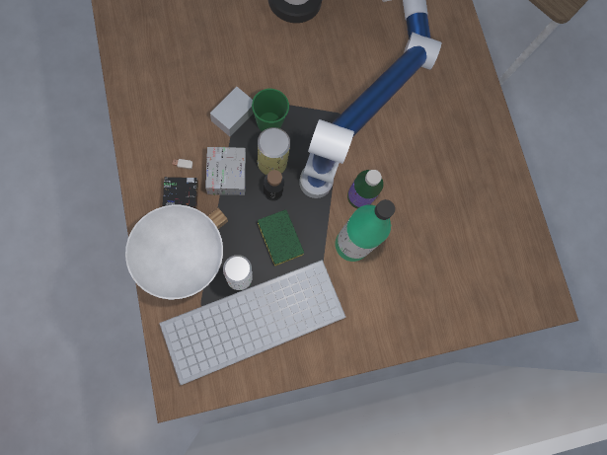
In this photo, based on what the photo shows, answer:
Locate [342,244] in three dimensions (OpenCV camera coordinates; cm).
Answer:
(7.9, 3.4, 104.6)

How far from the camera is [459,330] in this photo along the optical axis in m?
1.110

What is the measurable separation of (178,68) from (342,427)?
0.897 metres

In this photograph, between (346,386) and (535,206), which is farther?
(346,386)

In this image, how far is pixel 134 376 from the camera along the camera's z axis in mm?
1807

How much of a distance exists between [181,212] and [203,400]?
1.243 ft

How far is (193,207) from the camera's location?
43.21 inches

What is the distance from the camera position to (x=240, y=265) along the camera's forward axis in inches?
37.96

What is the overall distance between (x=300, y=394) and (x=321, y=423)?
0.574 m

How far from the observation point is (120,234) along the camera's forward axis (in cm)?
191.3

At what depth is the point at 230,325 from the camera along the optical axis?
1.052 meters

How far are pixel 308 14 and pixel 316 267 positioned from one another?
0.598 metres

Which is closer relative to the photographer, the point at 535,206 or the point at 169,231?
the point at 169,231

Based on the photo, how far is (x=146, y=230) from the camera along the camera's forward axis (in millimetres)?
1061

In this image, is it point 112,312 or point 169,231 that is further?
point 112,312

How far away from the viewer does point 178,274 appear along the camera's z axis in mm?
1078

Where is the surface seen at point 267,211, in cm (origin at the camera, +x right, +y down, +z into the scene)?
(-7.7, -3.4, 113.0)
